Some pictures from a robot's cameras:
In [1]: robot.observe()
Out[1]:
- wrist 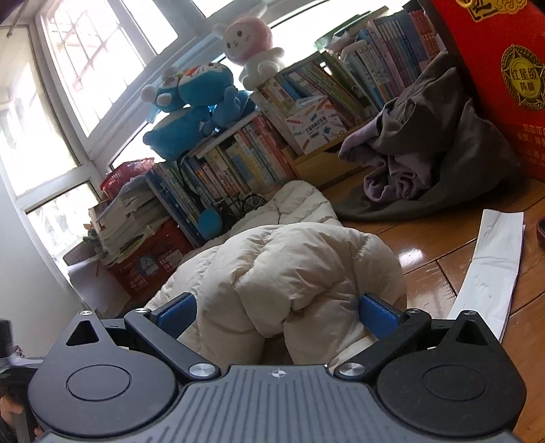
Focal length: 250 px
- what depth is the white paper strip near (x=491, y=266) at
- about 15.0 cm
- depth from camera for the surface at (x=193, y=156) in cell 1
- about 63.0 cm
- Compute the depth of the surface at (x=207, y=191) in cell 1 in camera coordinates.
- about 66.2 cm
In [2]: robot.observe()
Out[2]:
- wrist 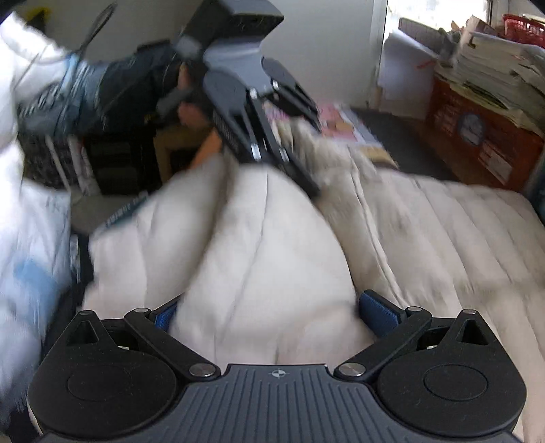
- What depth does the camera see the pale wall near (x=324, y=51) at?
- about 47.9 cm
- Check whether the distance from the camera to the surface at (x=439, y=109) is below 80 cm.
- yep
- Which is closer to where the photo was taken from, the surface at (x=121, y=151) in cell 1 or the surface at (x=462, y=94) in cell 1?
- the surface at (x=462, y=94) in cell 1
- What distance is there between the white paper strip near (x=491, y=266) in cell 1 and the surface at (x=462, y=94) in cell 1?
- about 20.9 cm
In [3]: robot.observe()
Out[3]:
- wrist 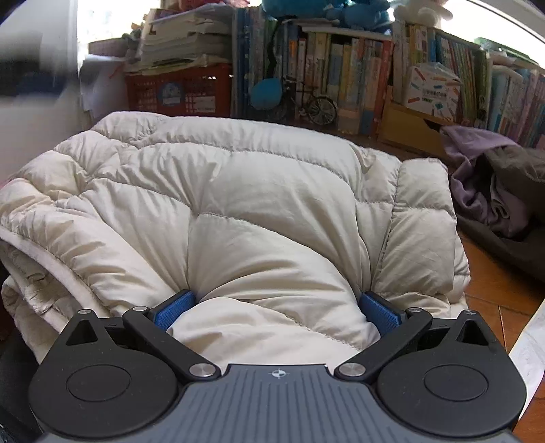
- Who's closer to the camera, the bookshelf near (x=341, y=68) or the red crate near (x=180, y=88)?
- the bookshelf
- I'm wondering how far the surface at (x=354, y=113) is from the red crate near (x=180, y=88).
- about 44.1 cm
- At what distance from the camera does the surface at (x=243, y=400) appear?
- about 4.6 cm
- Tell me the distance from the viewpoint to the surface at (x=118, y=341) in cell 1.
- about 7.2 cm
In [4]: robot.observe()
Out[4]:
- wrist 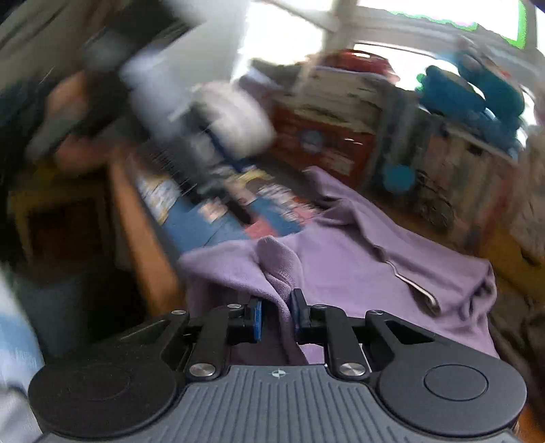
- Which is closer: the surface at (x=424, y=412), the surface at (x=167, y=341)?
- the surface at (x=424, y=412)
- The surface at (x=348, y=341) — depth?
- about 7.0 cm
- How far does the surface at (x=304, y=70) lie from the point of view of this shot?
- about 59.2 cm
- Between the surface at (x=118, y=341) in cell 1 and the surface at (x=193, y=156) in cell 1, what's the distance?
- about 63.5 cm
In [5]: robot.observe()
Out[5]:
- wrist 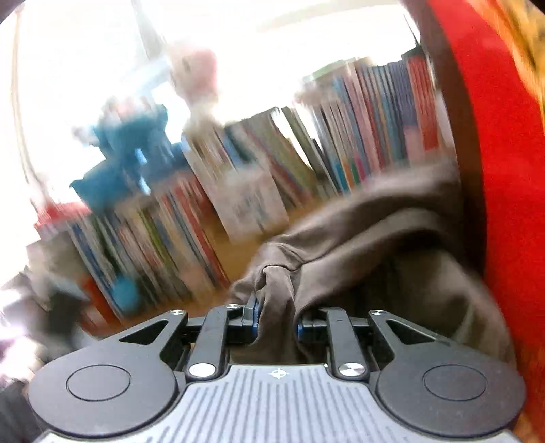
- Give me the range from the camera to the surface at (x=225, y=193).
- about 43.8 cm
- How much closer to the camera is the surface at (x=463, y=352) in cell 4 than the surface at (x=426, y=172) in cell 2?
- 32.9 cm
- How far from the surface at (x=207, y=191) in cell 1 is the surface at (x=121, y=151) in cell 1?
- about 51.5 cm
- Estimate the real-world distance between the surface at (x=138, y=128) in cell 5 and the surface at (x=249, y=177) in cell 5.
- about 26.6 cm
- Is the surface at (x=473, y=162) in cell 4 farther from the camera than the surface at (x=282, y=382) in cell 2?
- yep
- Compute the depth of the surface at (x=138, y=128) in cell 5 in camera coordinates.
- about 43.2 cm
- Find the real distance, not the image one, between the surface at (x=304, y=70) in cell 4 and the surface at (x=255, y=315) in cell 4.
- about 70.0 cm
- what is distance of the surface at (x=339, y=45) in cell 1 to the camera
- about 47.6 cm
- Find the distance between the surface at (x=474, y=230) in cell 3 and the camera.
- about 23.8 cm
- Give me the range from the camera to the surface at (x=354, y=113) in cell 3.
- about 48.9 cm
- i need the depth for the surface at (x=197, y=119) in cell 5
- about 46.4 cm
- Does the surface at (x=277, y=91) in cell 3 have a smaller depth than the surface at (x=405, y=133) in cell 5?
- nope
